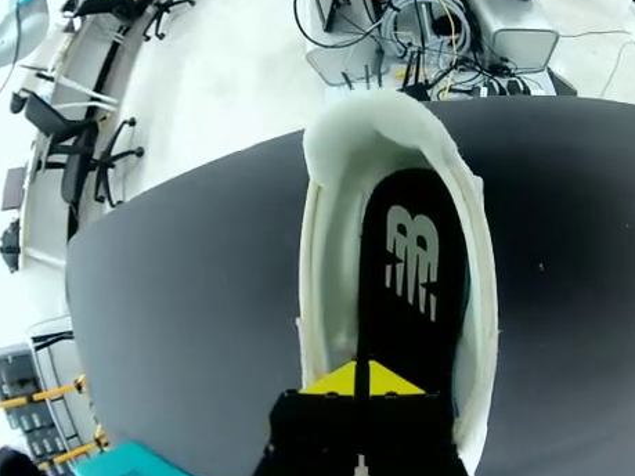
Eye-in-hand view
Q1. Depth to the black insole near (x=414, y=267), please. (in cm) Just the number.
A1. 13.6

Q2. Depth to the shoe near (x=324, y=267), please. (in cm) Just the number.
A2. 12.8

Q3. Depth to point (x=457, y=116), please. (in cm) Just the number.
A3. 17.7

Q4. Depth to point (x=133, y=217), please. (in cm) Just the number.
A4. 33.3

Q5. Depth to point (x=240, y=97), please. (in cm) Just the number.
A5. 129.1

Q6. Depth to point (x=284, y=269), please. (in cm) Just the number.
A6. 22.5

